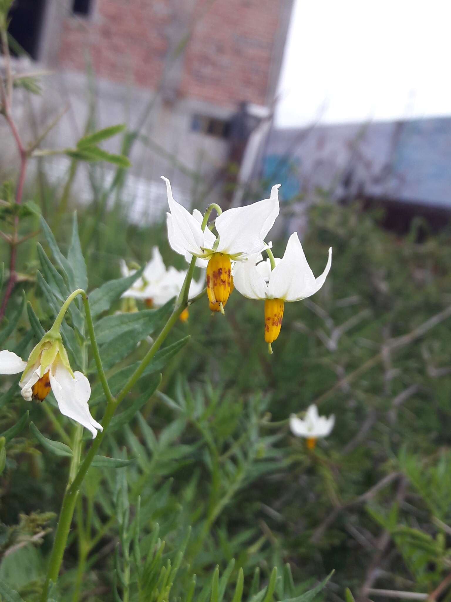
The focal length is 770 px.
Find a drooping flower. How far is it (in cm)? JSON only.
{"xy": [227, 242], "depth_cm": 14.6}
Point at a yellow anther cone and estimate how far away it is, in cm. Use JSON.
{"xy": [219, 279], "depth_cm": 15.1}
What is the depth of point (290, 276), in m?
0.153
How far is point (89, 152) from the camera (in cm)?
19.4
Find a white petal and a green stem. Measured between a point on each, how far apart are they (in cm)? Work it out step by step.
White petal: at (183, 226), depth ≈ 14.2 cm
Green stem: at (96, 350), depth ≈ 13.7 cm
Difference across the image ≈ 2.7 cm
Depth difference = 14.2 − 13.7 = 0.5 cm
Total distance = √(difference across the image² + depth difference²) = √(2.7² + 0.5²) = 2.7 cm
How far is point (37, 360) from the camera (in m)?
0.137
